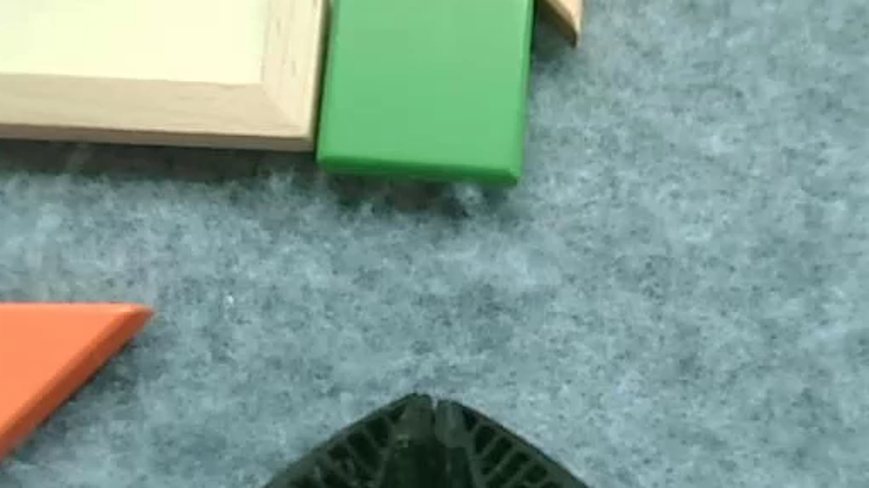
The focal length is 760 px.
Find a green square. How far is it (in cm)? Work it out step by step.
Pixel: (426, 77)
Edge pixels: (326, 73), (525, 86)
Apparent size = √((525 − 326)² + (86 − 73)²) = 199 px
Physical size ≈ 3.5 cm
Distance = focal length × physical size / apparent size = 760 × 3.5 / 199 = 13.4 cm
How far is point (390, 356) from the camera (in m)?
0.137
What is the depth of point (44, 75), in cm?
13.9
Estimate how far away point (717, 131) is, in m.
0.142
